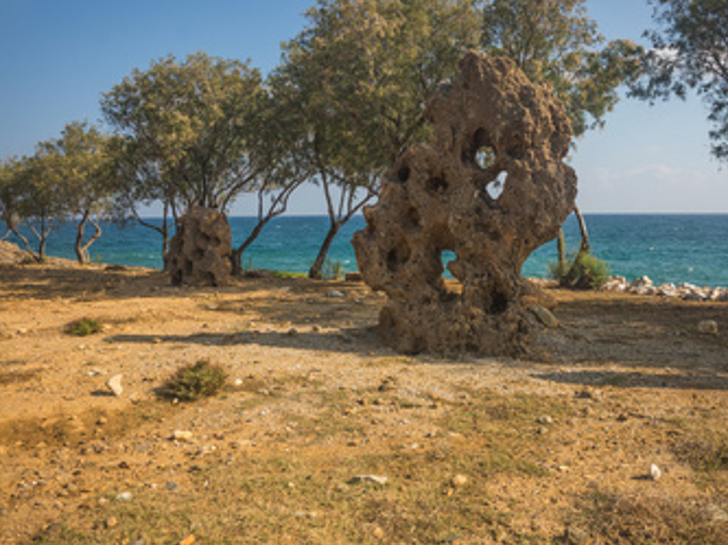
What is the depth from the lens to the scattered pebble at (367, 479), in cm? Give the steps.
Edge pixels: (351, 477), (387, 481)
Actual size across the line of sight ≈ 33.5 cm
Size in the image = √((387 − 351)² + (481 − 477)²) = 36 px
Focal length ≈ 550 px
Depth = focal length × actual size / size in the image = 550 × 33.5 / 36 = 511.8 cm
